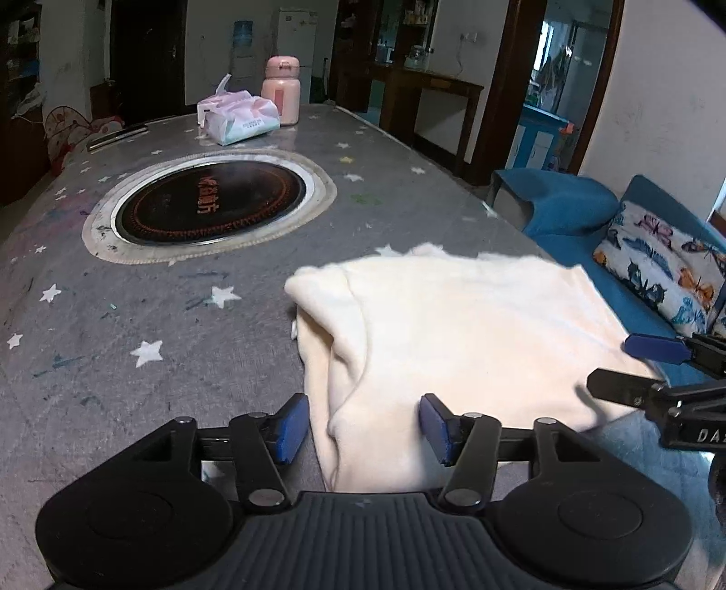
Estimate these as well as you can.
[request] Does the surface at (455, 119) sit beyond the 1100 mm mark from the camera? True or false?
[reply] true
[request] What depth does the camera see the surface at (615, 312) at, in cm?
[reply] 82.3 cm or so.
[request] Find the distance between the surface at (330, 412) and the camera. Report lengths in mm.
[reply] It's roughly 161 mm from the lens.
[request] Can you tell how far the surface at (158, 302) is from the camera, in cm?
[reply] Somewhere near 21.4 cm.
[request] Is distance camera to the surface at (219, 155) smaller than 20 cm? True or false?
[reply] false
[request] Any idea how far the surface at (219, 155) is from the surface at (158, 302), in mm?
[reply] The distance is about 345 mm.
